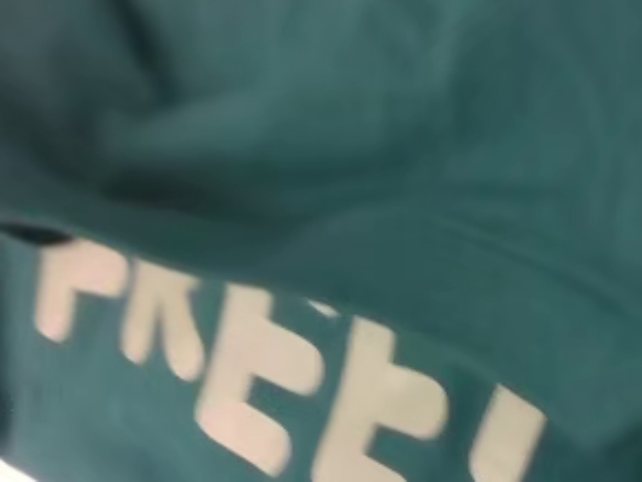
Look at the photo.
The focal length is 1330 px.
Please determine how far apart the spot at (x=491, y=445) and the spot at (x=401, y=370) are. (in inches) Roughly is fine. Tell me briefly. Measured point to point, the spot at (x=491, y=445) and the spot at (x=401, y=370) are 1 in apart.
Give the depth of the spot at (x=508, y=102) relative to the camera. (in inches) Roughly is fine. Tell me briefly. In camera coordinates, the spot at (x=508, y=102) has a depth of 11 in.
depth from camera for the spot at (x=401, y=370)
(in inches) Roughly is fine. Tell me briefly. The distance between the lens and the spot at (x=401, y=370) is 11 in.
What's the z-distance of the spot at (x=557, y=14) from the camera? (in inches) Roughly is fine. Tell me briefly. The spot at (x=557, y=14) is at a depth of 11 in.
